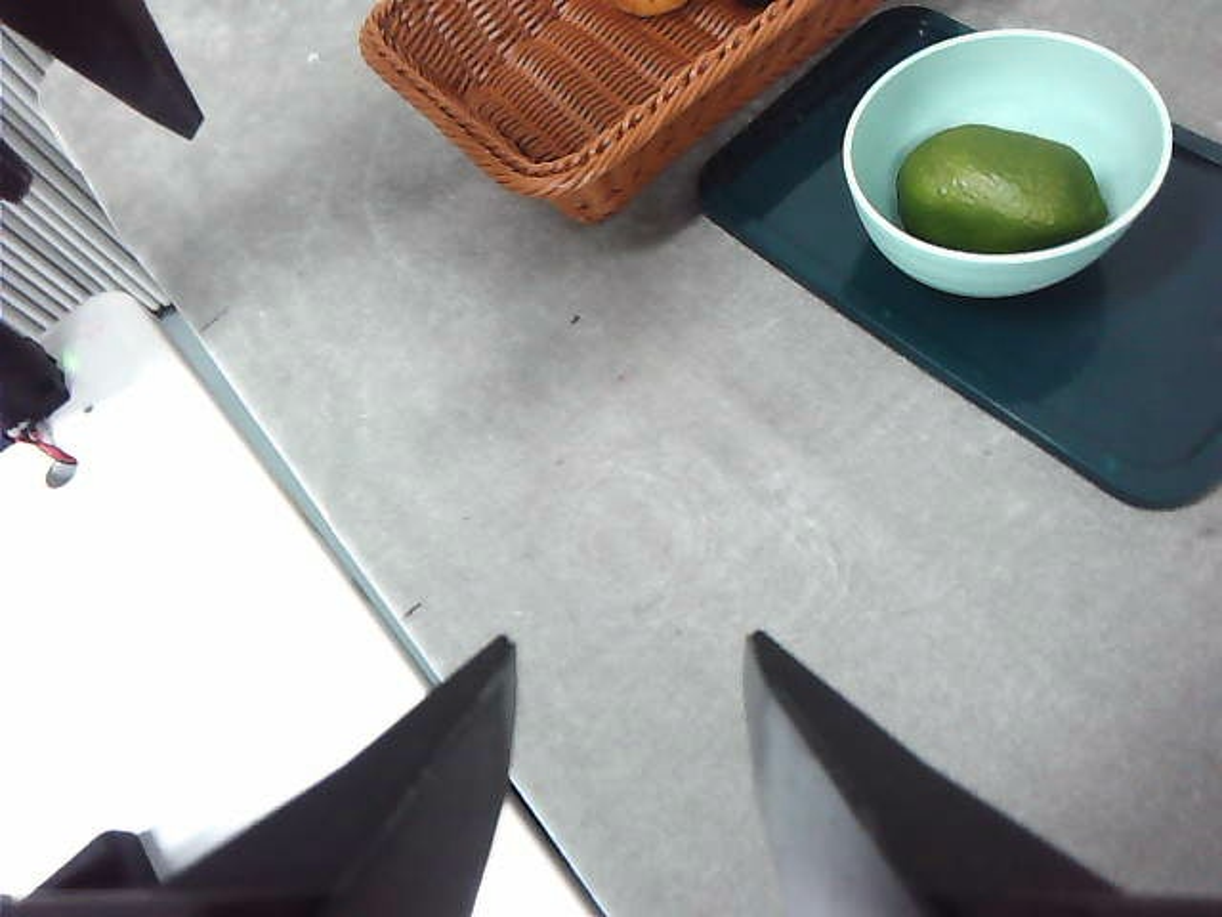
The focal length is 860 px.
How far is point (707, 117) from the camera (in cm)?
43.3
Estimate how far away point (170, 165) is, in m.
0.556
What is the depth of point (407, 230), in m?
0.480
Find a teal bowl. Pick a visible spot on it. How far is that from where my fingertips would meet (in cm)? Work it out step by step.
Where the fingertips would meet: at (633, 662), depth ≈ 12.3 cm
Teal bowl: at (1032, 81), depth ≈ 36.8 cm
Ahead = object depth - fingertip depth = 36.8 - 12.3 = 24.5 cm
Right of the fingertips ≈ 17.2 cm
Down from the fingertips ≈ -18.9 cm
Distance = sqrt(ahead^2 + right^2 + down^2) = sqrt(24.5^2 + 17.2^2 + (-18.9)^2) = 35.4 cm
